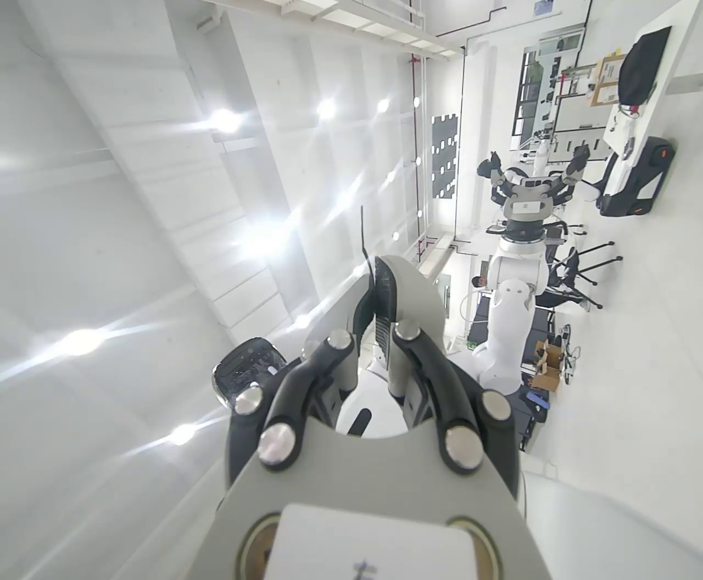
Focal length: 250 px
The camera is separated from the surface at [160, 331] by 309 cm.
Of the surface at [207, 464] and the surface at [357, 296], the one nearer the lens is the surface at [357, 296].
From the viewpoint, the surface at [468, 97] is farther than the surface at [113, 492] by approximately 335 cm.
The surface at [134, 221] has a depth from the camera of 270 cm.
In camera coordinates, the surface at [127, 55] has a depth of 196 cm.
